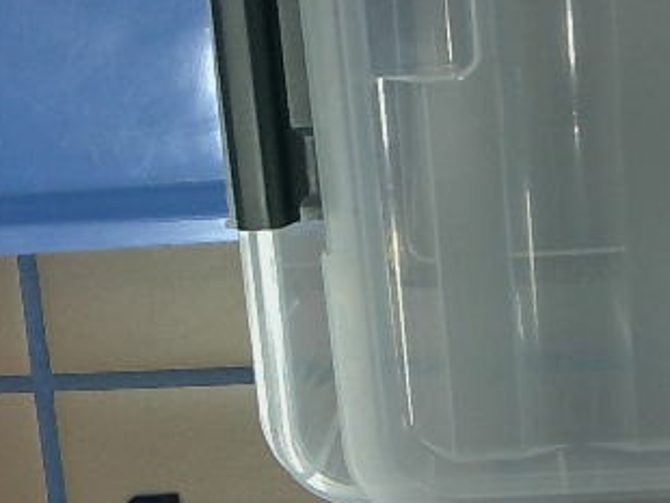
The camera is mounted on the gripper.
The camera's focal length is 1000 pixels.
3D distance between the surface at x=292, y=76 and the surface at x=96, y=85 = 22 cm.
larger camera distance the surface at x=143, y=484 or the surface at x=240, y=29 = The surface at x=143, y=484.
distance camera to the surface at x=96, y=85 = 50 cm.
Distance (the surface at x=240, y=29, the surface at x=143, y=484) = 32 cm.
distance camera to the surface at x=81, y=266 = 53 cm.
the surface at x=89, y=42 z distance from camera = 49 cm.
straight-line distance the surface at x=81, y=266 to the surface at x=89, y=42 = 12 cm.
